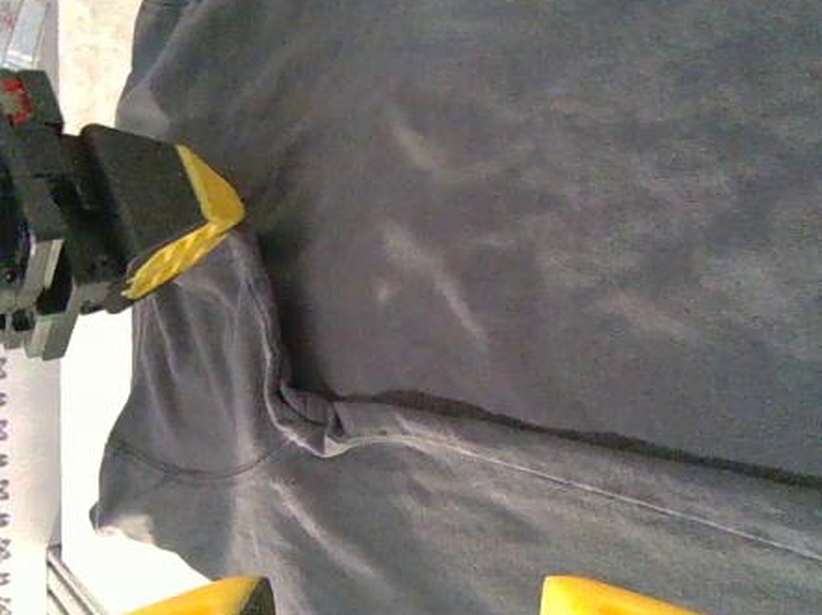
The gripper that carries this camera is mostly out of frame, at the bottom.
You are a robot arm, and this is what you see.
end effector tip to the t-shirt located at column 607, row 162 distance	17 centimetres.
